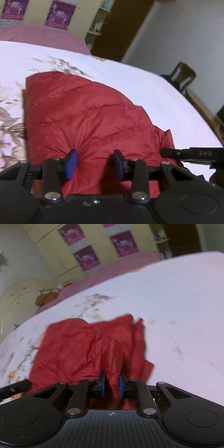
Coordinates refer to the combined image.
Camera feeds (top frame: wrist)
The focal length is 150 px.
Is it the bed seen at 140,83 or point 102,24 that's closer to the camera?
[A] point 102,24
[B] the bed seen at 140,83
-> [B] the bed seen at 140,83
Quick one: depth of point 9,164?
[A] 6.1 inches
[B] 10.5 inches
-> [A] 6.1 inches
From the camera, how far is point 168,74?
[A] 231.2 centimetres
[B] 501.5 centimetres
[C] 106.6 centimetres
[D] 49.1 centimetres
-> [A] 231.2 centimetres
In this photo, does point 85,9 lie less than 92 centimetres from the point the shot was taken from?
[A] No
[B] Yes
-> [A] No
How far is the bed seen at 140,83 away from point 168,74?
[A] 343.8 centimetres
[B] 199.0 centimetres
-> [B] 199.0 centimetres
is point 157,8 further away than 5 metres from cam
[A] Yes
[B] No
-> [B] No
